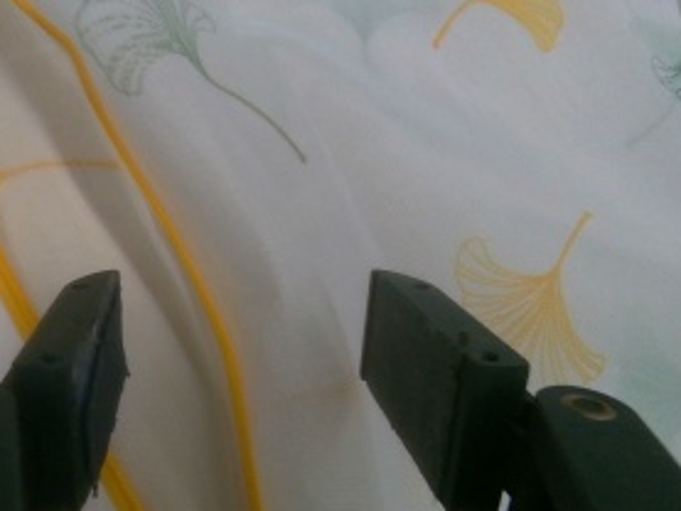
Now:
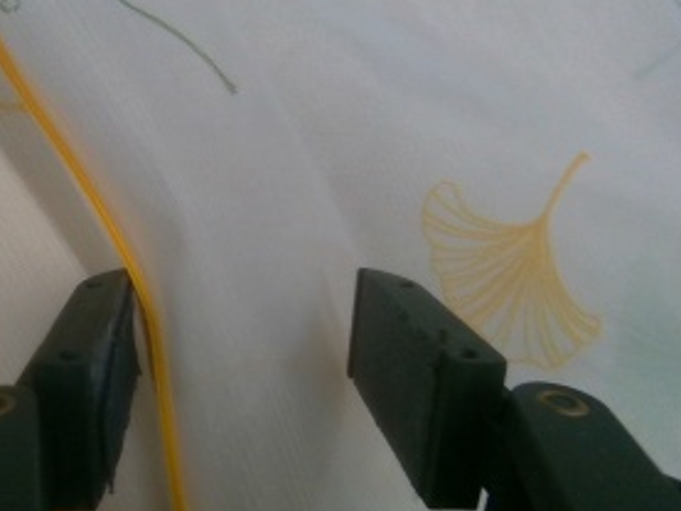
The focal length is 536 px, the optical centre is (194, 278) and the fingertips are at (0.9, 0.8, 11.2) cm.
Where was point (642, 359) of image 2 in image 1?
[642, 393]
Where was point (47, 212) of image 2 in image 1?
[129, 254]
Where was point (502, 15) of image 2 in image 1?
[516, 88]
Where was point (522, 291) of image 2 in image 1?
[539, 332]
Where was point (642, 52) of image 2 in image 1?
[634, 123]
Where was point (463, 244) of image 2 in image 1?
[489, 291]
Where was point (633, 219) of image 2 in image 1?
[630, 269]
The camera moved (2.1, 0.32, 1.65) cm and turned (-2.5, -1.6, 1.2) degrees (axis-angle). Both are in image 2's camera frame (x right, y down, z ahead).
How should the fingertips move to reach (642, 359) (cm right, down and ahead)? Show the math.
In image 1: (642, 393)
Lens distortion: small
With the camera's turn undone = (642, 393) rotated by (2.5, 1.6, -1.2) degrees = (666, 362)
Disparity in x = 666 - 642 = 24 px
Pixels from centre = 666 - 194 = 472 px
Depth = (focal length * move right - pixels from centre * move ahead) / disparity = (536 * 2.1 - 472 * 1.65) / 24 = (1125.6 - 778.8) / 24 = 346.8 / 24 = 14.5 cm
Right of the camera ~ 12.3 cm
Down from the camera ~ 2.2 cm
From the fingertips = (right, down, depth) - fingertips = (12.3, 2.2, 14.5) - (0.9, 0.8, 11.2) = (11.4, 1.4, 3.3) cm
Between the fingers? no
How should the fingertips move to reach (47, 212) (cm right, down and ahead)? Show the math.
In image 1: (129, 254)
Lens distortion: small
With the camera's turn undone = (129, 254) rotated by (2.5, 1.6, -1.2) degrees = (143, 232)
Disparity in x = 143 - 47 = 96 px
Pixels from centre = 143 - 194 = -51 px
Depth = (focal length * move right - pixels from centre * move ahead) / disparity = (536 * 2.1 - (-51) * 1.65) / 96 = (1125.6 - (-84.15)) / 96 = 1209.75 / 96 = 12.6 cm
Right of the camera = (x - centre x) * depth / focal length = (47 - 194) * 12.6 / 536 = -3.5 cm
Down from the camera = (y - centre y) * depth / focal length = (212 - 278) * 12.6 / 536 = -1.6 cm
From the fingertips = (right, down, depth) - fingertips = (-3.5, -1.6, 12.6) - (0.9, 0.8, 11.2) = (-4.4, -2.4, 1.4) cm
Between the fingers? no
